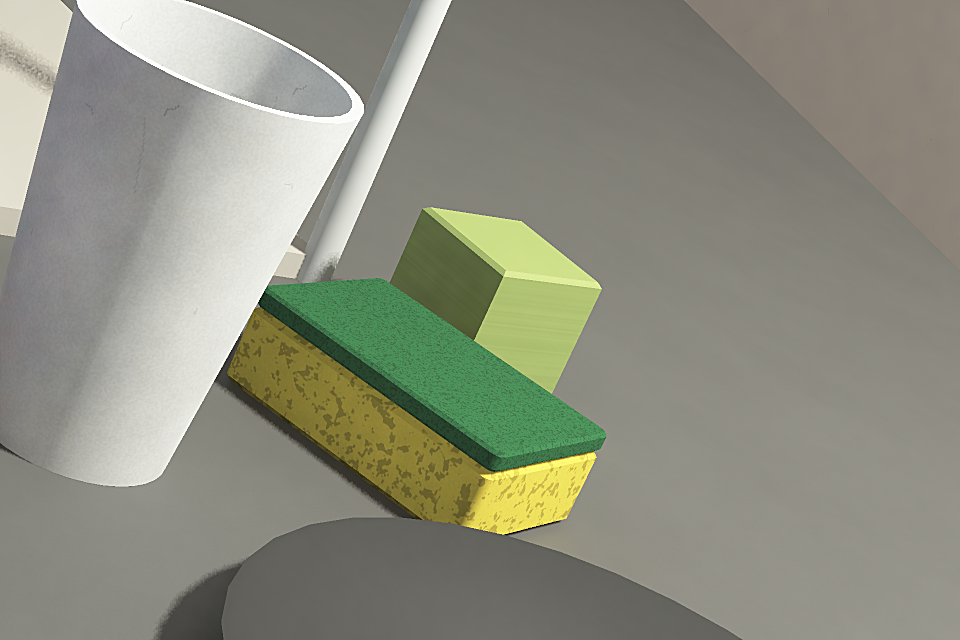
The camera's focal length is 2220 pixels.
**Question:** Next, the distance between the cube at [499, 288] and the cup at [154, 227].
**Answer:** 18.8 cm

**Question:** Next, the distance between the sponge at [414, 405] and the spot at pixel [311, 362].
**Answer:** 3.6 cm

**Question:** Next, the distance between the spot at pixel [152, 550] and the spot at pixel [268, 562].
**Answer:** 3.3 cm

